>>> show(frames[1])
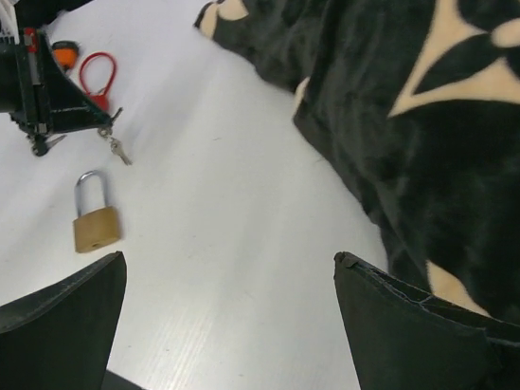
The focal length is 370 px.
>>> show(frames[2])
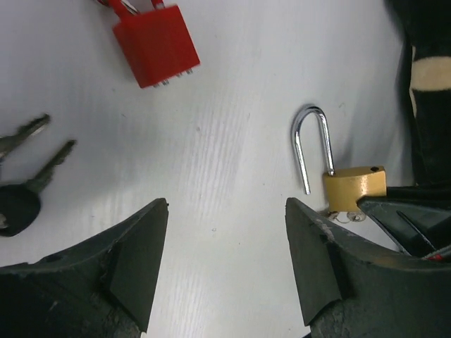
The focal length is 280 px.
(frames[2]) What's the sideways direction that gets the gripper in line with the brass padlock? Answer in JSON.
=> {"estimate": "right"}
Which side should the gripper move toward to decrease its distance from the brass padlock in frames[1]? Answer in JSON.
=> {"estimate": "left"}
